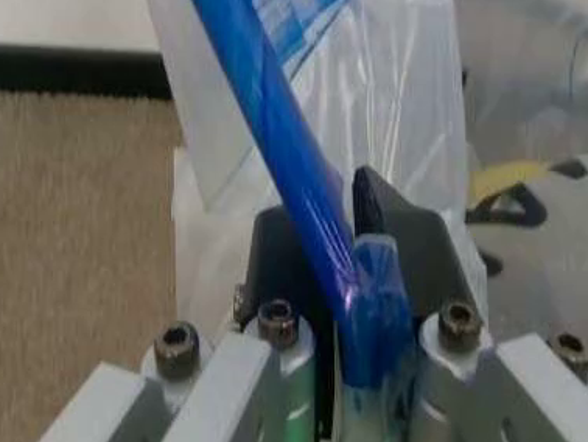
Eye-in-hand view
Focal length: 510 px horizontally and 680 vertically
Q: Estimate, in the real 3D scene, the distance from point (35, 405) to point (80, 189). [centimeters] A rough figure will do. Number only.
A: 18
Q: Depth order question: does point (97, 86) come after point (271, 265) going away from the camera? Yes or no?
A: yes
Q: Which is farther out, point (234, 382) or point (157, 246)?
A: point (157, 246)
Q: By what amount is point (80, 189) deeper than point (35, 405)? [centimeters] A rough figure will do. Number only.
A: 12
Q: Tell me how far into the scene point (2, 2) sits, measured from the camera. [centimeters] A rough figure will do. Number only.
A: 54
Q: Work out how far point (97, 86) is from point (271, 265). [centimeters] A rough figure will do. Number only.
A: 55
Q: What is the direct line distance between point (157, 246) and point (234, 382)? [centimeters] A rough figure will do. Number only.
A: 44
